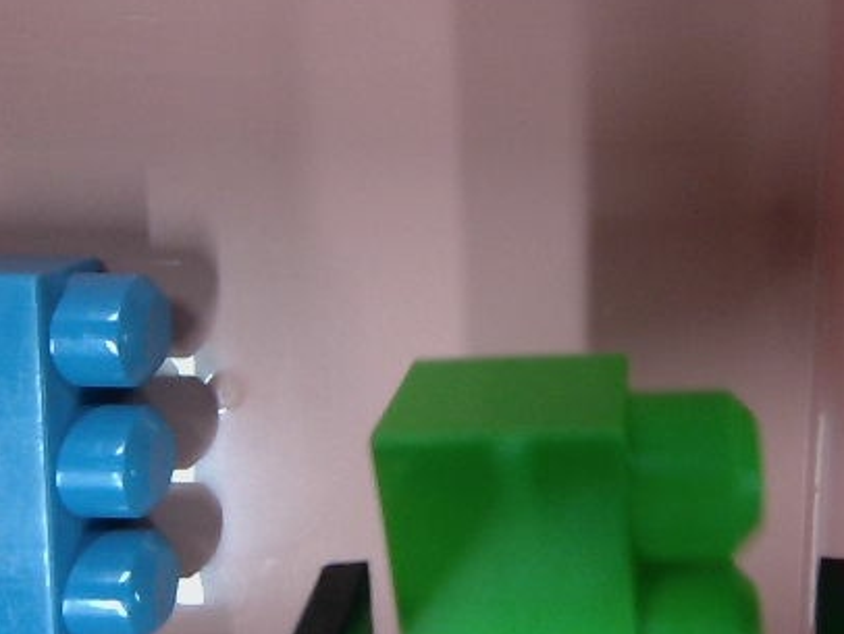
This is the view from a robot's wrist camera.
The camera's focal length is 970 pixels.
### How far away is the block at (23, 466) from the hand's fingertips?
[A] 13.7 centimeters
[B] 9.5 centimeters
A

